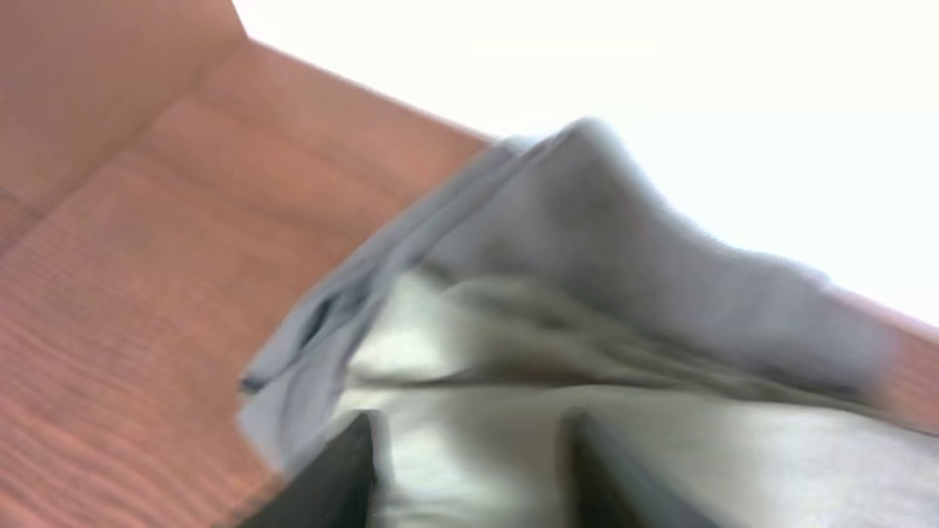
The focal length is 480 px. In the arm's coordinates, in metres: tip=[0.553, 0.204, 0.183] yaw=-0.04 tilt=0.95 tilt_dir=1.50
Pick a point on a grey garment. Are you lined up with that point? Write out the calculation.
Grey garment: at (549, 213)
Spot straight below the gripper: (454, 487)
Gap right in the picture: about 0.057 m
Gap up in the picture: about 0.157 m
Picture right, in the arm's axes = (cos(yaw), sin(yaw)) = (cos(-0.04), sin(-0.04)) = (0.999, -0.040)
Picture up, in the arm's axes = (-sin(yaw), cos(yaw)) = (0.040, 0.999)
Move = gap right * picture right + gap up * picture up = 0.057 * (0.999, -0.040) + 0.157 * (0.040, 0.999) = (0.063, 0.155) m
New position = tip + move = (0.553, 0.204) + (0.063, 0.155) = (0.616, 0.359) m
Length of the move = sqrt(0.063^2 + 0.155^2) = 0.167 m
Lined up (within 0.02 m)? 0.167 >= 0.02, so no
